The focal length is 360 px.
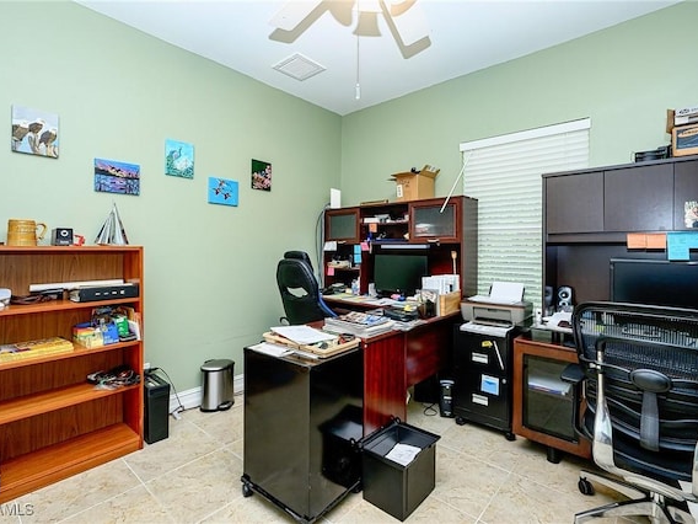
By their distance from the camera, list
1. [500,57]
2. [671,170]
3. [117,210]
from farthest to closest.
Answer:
[500,57]
[117,210]
[671,170]

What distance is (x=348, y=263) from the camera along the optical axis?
3.88 metres

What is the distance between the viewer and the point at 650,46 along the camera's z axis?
2.49 m

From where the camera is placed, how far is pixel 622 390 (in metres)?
1.54

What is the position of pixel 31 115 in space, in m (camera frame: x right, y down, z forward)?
(-1.94, -0.90, 2.16)

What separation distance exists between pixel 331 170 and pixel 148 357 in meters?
2.69

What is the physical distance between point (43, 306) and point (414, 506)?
7.38 feet

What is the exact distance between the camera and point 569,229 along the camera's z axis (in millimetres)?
2370

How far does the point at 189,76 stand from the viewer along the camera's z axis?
115 inches

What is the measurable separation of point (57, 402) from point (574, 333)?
2787mm

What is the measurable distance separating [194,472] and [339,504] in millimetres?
891

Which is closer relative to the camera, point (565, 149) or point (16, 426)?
point (16, 426)

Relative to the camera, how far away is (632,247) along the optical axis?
7.06 feet

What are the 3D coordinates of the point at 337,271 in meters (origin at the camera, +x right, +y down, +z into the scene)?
(-0.14, 0.10, 4.06)

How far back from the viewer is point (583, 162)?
2760 mm

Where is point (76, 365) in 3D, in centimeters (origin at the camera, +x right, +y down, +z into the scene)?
(-179, 68, 233)

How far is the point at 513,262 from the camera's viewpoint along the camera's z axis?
10.1ft

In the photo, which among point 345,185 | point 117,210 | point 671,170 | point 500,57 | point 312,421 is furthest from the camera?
point 345,185

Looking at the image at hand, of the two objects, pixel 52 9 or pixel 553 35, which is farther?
pixel 553 35

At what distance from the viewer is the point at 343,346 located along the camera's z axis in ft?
5.80

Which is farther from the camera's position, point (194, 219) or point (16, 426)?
point (194, 219)

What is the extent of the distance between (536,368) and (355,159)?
2859 millimetres

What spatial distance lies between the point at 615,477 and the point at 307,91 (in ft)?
12.8
